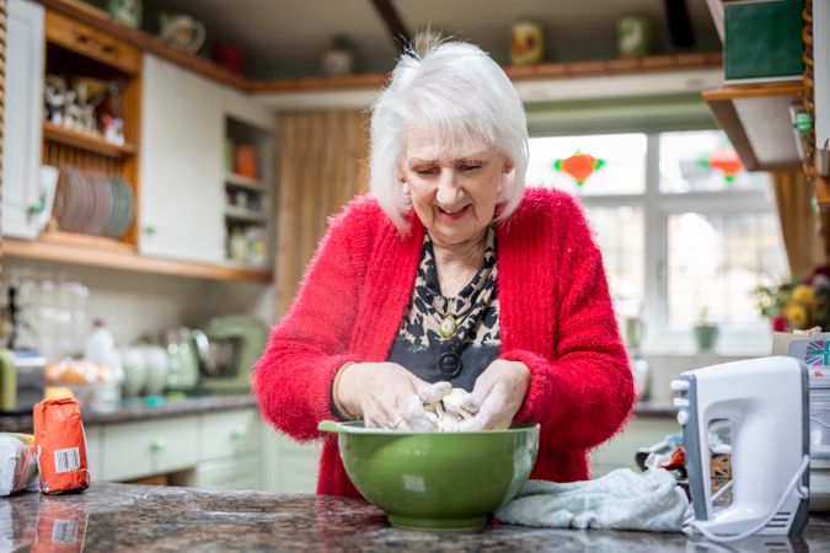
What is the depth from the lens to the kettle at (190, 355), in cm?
431.6
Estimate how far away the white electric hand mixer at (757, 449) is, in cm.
115.7
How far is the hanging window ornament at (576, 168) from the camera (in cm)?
483.6
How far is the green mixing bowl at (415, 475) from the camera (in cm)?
114.2
